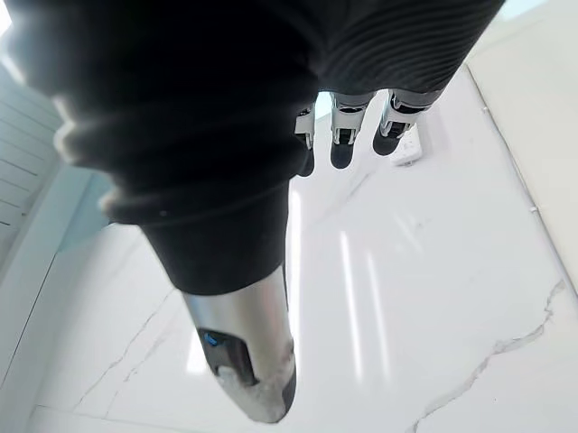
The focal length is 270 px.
Question: Compute the depth of point <143, 402> in camera coordinates. No need to be exact. Don't use digits.
Answer: Seventy-two centimetres.

Question: Determine the additional camera distance of point <133, 345> over point <469, 399>. No need to be exact. Don't use digits.
Answer: Forty-one centimetres.

Question: Give me the direct distance from point <447, 227> to point <508, 378>. No need to be exact. Don't use digits.
Answer: Twenty-six centimetres.

Question: From the camera, how far is point <508, 378>? No need to be exact. Don't use digits.
Answer: Forty centimetres.

